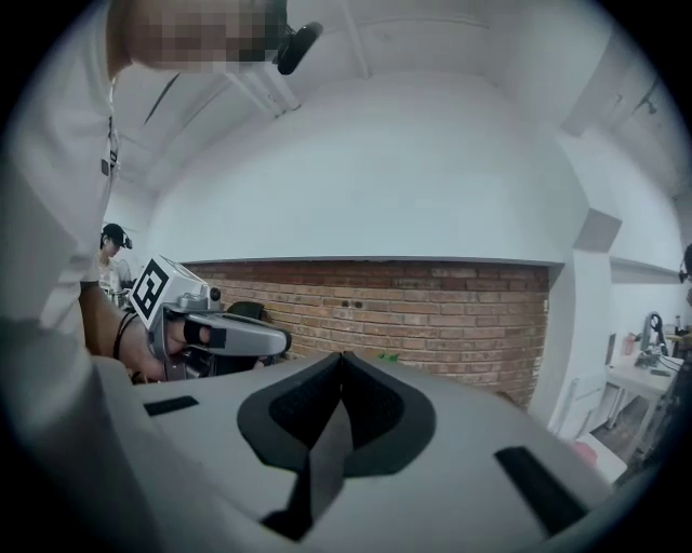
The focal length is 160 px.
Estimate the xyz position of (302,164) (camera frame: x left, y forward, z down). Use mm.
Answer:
(287, 874, -668)

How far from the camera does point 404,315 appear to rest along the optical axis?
2.499 ft

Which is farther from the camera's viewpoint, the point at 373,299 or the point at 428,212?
the point at 373,299

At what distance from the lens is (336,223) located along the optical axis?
0.763 metres

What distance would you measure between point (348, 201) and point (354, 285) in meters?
0.428

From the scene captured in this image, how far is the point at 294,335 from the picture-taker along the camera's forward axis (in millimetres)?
908

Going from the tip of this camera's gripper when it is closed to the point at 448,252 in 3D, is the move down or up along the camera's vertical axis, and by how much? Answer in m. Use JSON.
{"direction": "up", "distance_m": 0.141}

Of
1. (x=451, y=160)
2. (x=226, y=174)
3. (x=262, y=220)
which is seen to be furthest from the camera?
(x=226, y=174)

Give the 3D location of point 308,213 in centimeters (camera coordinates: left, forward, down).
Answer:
(21.1, 81.4, -31.5)

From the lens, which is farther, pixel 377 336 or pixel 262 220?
pixel 262 220

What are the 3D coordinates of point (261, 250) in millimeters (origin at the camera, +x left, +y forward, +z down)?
(511, 877, -136)

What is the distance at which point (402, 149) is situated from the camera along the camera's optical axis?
28.10 inches

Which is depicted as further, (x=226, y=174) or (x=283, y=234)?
(x=226, y=174)

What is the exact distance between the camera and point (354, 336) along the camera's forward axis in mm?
816

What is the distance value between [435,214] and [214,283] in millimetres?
1665

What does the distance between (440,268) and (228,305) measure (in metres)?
1.459

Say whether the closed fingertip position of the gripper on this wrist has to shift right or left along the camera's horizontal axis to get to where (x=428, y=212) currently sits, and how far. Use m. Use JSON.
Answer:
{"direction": "right", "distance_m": 0.357}

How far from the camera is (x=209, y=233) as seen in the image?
1075mm

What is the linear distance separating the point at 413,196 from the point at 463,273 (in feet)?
1.460

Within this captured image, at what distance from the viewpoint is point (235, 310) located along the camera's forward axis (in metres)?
0.907

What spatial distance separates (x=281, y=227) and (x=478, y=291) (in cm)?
108.0

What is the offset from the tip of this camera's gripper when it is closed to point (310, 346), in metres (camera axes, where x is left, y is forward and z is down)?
(0.211, 0.766, 0.363)

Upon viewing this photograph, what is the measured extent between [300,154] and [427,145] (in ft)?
2.505

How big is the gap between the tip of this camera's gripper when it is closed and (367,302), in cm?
72.7

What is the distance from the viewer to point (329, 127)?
86.3 centimetres

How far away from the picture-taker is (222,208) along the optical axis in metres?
1.059

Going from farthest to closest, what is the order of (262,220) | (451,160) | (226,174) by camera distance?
(226,174) > (262,220) > (451,160)
